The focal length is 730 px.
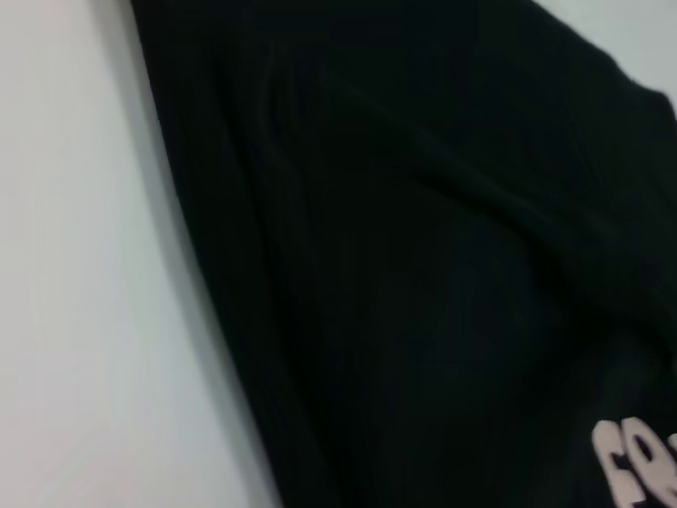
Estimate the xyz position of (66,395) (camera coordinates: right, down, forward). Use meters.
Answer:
(-0.064, 0.033, 0.172)

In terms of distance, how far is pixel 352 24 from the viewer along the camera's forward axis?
35.5 cm

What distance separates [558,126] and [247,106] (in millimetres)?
259

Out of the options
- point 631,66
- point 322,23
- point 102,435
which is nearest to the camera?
point 102,435

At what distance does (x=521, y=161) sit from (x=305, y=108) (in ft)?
0.54

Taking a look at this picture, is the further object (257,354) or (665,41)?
(665,41)

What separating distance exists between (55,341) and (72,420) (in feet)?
0.07

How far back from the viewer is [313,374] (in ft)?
0.73

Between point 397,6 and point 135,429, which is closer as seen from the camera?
point 135,429

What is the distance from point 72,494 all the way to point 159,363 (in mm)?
42

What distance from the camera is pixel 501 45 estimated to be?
45.9cm

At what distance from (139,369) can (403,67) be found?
237mm

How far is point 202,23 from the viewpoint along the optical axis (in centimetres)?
26.9

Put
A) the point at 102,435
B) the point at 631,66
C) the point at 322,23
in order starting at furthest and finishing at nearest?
1. the point at 631,66
2. the point at 322,23
3. the point at 102,435

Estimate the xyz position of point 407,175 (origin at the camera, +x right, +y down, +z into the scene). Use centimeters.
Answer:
(2.9, -3.3, 31.3)

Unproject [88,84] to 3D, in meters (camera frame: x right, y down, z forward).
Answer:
(-0.077, -0.052, 0.226)

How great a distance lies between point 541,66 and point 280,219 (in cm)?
30.4

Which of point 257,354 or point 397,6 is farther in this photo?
point 397,6

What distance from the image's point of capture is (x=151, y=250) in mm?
211

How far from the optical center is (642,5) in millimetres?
807

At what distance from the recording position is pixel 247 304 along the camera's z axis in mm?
222

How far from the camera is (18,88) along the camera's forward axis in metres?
0.21

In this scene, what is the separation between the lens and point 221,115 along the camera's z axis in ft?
0.83
